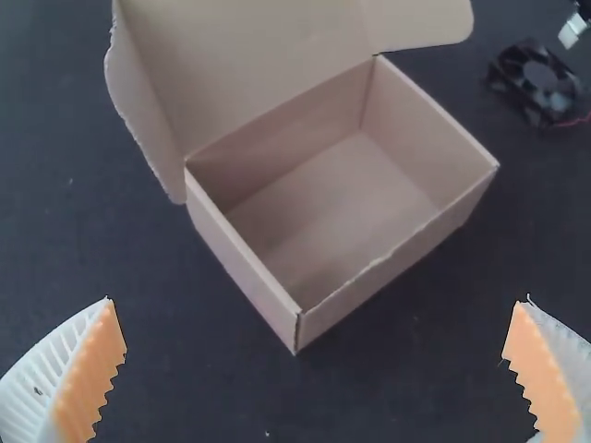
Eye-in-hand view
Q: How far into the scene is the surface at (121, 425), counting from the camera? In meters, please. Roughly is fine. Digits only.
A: 0.31
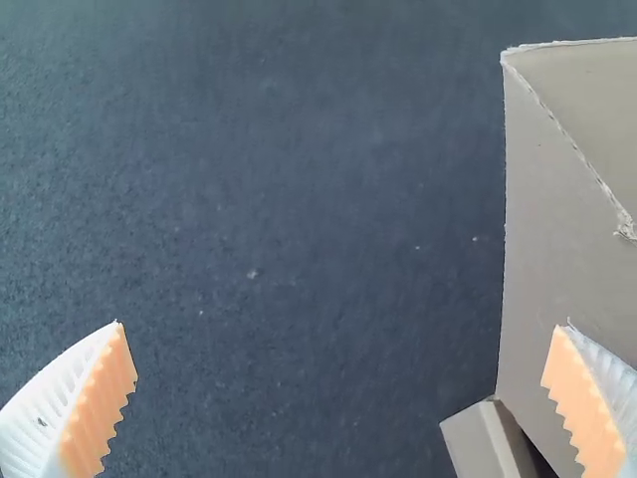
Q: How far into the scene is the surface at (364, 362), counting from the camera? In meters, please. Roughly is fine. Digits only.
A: 0.28
